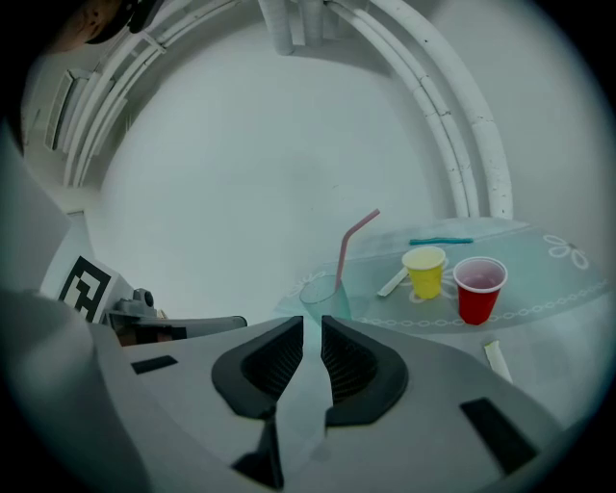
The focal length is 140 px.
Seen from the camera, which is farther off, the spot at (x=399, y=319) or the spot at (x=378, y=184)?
spot at (x=378, y=184)

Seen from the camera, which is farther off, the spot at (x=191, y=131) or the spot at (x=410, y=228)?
spot at (x=191, y=131)

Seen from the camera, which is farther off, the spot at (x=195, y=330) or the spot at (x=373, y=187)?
spot at (x=373, y=187)

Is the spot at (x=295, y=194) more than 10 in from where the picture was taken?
Yes.

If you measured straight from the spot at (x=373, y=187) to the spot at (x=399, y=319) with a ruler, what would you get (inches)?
26

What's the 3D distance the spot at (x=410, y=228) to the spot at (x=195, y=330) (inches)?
27

